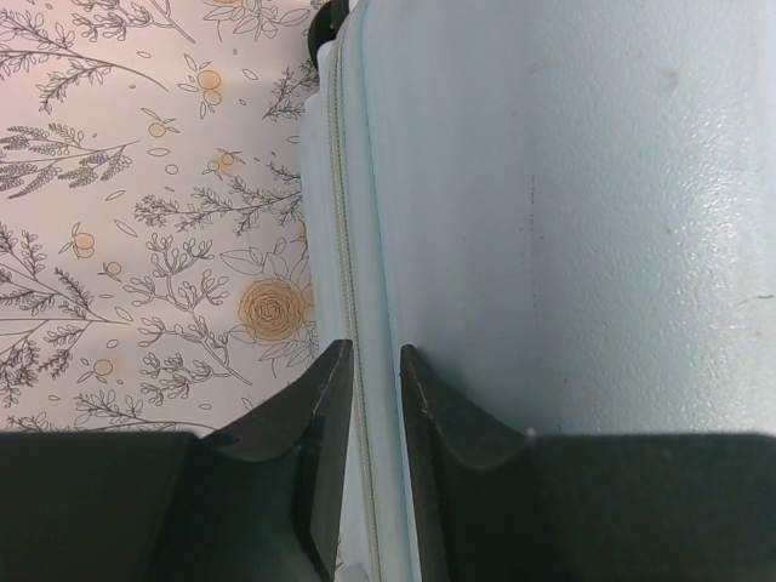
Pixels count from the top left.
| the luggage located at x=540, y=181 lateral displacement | right: 3 cm |
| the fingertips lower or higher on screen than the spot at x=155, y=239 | lower |
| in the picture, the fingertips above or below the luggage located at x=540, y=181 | below |
